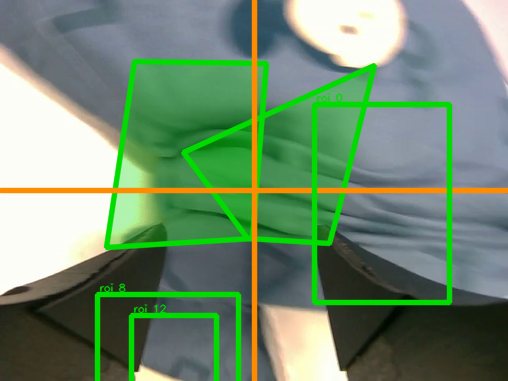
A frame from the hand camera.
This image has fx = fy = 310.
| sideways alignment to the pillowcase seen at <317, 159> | right: 1.8 inches |
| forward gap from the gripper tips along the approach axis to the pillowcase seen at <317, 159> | 2.2 inches |
